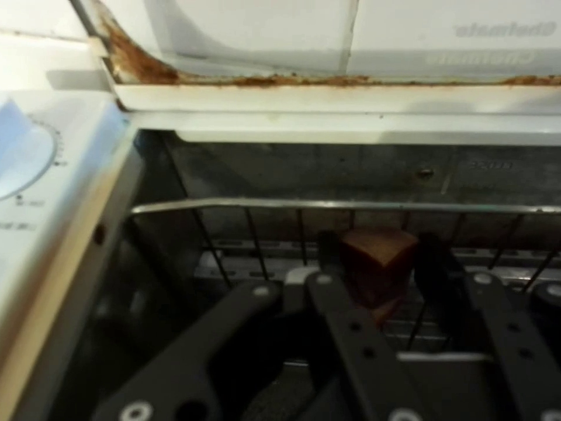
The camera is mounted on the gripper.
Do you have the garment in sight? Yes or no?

No

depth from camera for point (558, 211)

0.146 m

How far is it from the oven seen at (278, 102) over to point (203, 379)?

0.113 m

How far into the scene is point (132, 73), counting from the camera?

0.172 m

